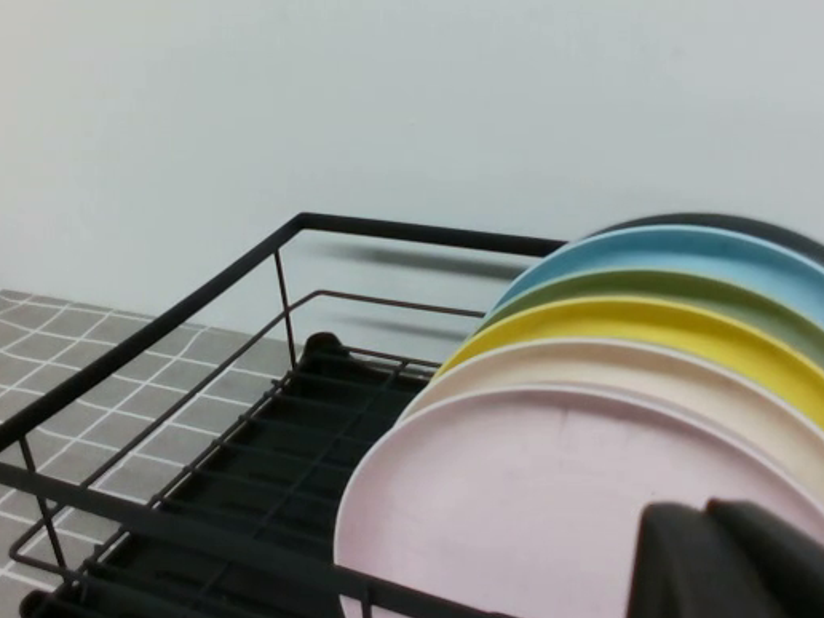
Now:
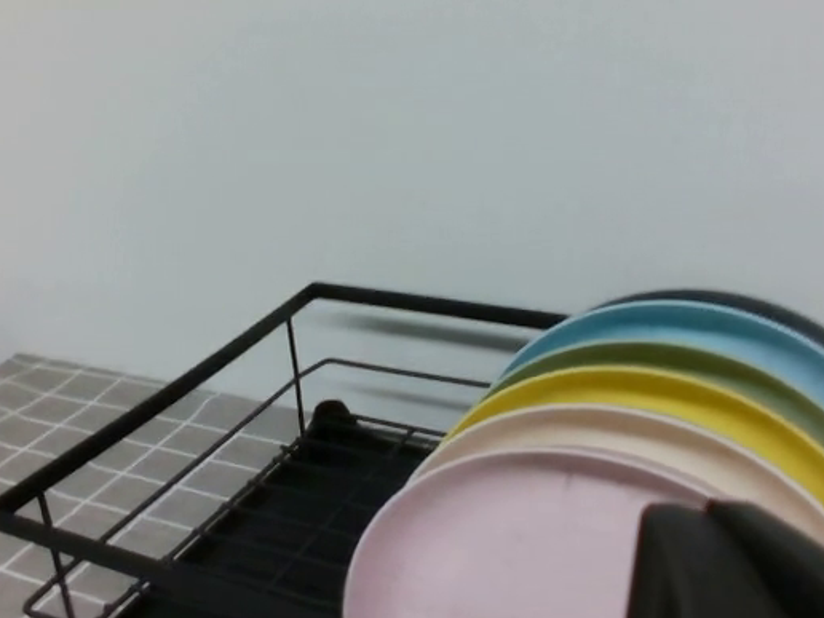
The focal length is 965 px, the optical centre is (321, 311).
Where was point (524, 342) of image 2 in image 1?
[520, 271]
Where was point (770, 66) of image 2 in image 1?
out of view
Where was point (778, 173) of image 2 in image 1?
[786, 88]
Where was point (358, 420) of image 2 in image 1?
[350, 353]
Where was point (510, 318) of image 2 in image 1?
[505, 246]
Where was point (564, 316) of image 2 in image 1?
[562, 243]
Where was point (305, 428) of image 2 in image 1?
[297, 362]
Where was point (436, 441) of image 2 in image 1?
[430, 374]
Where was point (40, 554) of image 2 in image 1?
[26, 497]
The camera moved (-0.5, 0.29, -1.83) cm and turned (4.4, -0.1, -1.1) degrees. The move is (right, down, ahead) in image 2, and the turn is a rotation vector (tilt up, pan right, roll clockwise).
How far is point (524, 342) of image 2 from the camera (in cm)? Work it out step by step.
Same point in image 1: (520, 271)
Lens distortion: small
Without the rotation = (520, 271) rotated by (-4.4, 0.1, 1.1) degrees = (522, 349)
Disparity in y = 349 - 342 = 7 px, too small to triangulate
Depth ≈ 62.7 cm
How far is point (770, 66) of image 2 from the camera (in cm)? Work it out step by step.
Same point in image 1: out of view, so can't triangulate
Depth ≈ 47.2 cm
